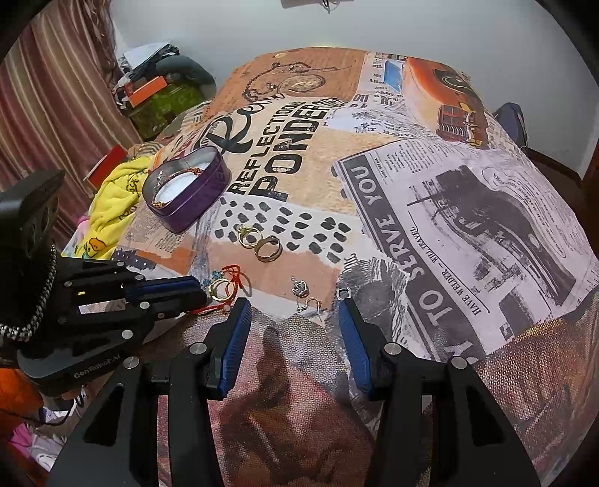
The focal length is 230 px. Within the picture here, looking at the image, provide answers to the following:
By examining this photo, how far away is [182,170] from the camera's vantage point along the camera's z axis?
23.9cm

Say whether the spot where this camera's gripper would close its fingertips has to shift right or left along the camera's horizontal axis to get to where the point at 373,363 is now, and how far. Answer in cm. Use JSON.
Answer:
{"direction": "right", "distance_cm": 2.8}

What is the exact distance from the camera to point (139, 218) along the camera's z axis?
0.802 ft

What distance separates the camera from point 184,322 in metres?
0.156

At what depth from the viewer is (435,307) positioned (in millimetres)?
116

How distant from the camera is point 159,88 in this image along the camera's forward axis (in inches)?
43.14

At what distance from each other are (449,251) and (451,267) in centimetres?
1.7

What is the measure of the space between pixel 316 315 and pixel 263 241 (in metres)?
0.079

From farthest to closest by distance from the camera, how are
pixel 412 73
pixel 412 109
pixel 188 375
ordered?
1. pixel 412 73
2. pixel 412 109
3. pixel 188 375

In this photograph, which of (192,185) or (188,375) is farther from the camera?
(192,185)

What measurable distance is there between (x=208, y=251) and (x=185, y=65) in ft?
5.623

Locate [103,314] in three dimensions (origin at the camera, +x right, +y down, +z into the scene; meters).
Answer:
(-0.115, 0.040, 0.102)

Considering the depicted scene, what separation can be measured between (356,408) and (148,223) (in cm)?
26.7

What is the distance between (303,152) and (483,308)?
21.4cm

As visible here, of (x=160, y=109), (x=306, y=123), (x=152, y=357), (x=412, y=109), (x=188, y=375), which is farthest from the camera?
(x=160, y=109)

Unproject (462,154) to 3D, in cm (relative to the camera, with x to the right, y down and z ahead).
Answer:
(19.0, -10.4, 18.9)

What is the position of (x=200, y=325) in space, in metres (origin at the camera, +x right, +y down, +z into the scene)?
(-0.067, 0.056, 0.153)

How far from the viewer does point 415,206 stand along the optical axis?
0.181m

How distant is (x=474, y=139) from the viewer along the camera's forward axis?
0.271 metres

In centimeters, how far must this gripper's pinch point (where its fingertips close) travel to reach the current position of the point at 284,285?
3.8

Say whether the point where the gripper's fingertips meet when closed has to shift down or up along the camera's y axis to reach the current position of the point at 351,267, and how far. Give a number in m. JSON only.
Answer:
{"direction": "up", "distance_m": 0.022}

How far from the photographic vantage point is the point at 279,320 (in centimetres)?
15.1

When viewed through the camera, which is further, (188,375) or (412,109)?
(412,109)

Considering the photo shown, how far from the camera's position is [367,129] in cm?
23.2

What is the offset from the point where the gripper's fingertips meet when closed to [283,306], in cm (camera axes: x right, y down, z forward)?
(-0.7, 0.4, 2.7)

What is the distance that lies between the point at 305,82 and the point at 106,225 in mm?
629

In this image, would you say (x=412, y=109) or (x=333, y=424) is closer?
(x=333, y=424)
